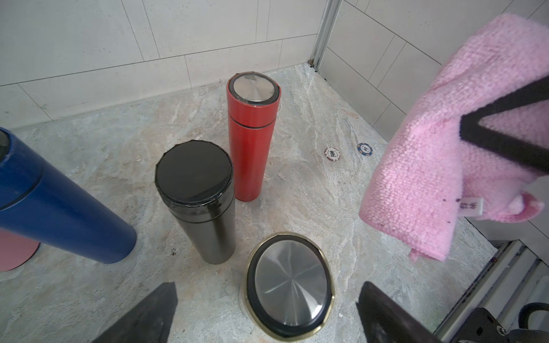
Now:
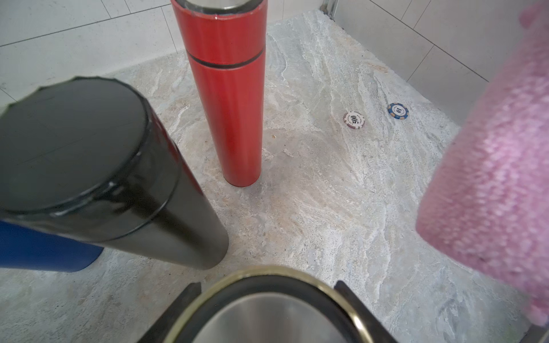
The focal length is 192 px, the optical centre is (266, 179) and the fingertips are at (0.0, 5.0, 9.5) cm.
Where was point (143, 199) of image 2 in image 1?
[218, 208]
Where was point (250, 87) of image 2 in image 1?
[264, 139]
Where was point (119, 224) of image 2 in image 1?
[201, 217]
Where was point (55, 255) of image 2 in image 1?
[106, 246]
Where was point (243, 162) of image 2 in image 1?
[249, 184]
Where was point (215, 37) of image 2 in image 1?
[249, 114]
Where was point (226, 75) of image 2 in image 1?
[251, 132]
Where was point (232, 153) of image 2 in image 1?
[243, 178]
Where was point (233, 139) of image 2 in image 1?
[248, 167]
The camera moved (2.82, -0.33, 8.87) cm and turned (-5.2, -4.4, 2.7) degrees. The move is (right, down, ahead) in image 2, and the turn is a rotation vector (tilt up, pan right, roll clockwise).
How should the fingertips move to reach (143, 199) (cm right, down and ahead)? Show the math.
Match in image 1: (218, 208)
Lens distortion: small
Without the rotation = (218, 208) rotated by (5.2, 4.4, -2.7) degrees = (235, 192)
Shift in x = 235 − 143 = 92 px
Pixels from centre = 235 − 266 = -31 px
Depth = (focal length × move right − pixels from centre × move ahead) / shift = (192 × 2.82 − (-31) × 8.87) / 92 = (541.44 − (-274.97)) / 92 = 816.41 / 92 = 8.9 cm
Right of the camera = (x − centre x) × depth / focal length = (143 − 266) × 8.9 / 192 = -5.7 cm
Down from the camera = (y − centre y) × depth / focal length = (199 − 179) × 8.9 / 192 = 0.9 cm
From the fingertips = (right, down, depth) − fingertips = (-5.7, 0.9, 8.9) − (0.0, 5.0, 9.5) = (-5.7, -4.1, -0.6) cm
Is that point where the fingertips would close? no
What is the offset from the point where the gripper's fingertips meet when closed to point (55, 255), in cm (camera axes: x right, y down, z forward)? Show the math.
Match in image 1: (106, 246)
Lens distortion: small
Without the rotation = (106, 246) rotated by (5.2, 4.4, -2.7) degrees = (136, 230)
Shift in x = 136 − 55 = 81 px
Pixels from centre = 136 − 266 = -130 px
Depth = (focal length × move right − pixels from centre × move ahead) / shift = (192 × 2.82 − (-130) × 8.87) / 81 = (541.44 − (-1153.1)) / 81 = 1694.54 / 81 = 20.9 cm
Right of the camera ≈ -23.0 cm
Down from the camera ≈ 7.7 cm
From the fingertips = (right, down, depth) − fingertips = (-23.0, 7.7, 20.9) − (0.0, 5.0, 9.5) = (-23.0, 2.7, 11.4) cm
Is that point where the fingertips would close? no
